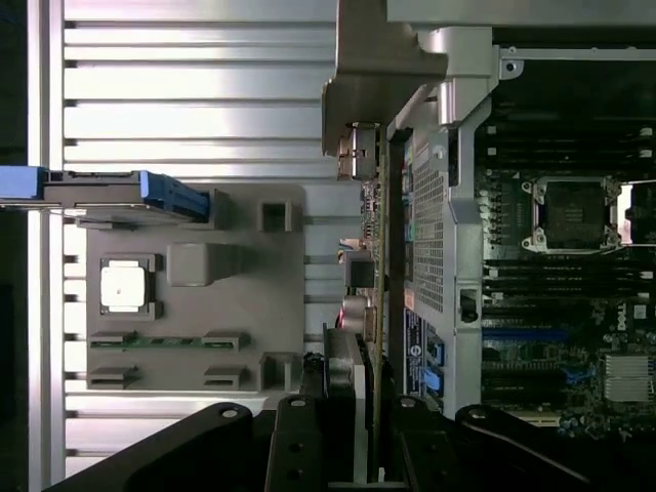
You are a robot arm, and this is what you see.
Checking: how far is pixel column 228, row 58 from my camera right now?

41.0 centimetres.

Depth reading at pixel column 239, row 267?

40.1 centimetres.

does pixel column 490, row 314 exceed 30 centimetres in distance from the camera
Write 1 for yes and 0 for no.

1

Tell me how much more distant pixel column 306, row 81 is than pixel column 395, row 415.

30.8 centimetres.

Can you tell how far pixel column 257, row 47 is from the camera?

41.0 centimetres.

